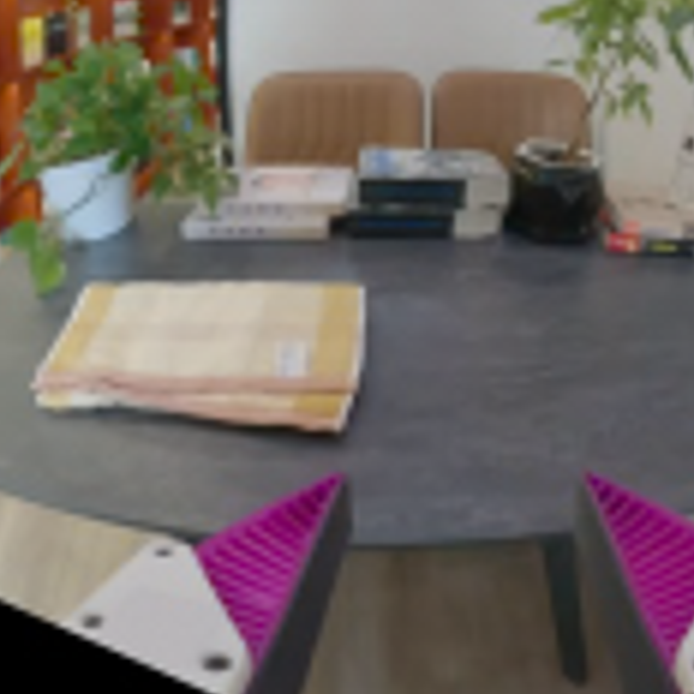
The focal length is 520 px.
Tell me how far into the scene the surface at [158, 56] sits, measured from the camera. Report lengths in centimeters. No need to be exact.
288 centimeters

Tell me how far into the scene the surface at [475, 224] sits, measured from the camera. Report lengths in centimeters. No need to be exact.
69 centimeters

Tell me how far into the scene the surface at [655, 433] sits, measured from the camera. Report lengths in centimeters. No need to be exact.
39 centimeters

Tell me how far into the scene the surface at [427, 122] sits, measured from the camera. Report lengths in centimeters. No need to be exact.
126 centimeters

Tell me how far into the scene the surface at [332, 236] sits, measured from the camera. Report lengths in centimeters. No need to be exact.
71 centimeters

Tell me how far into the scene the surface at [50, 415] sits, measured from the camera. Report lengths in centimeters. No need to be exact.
44 centimeters

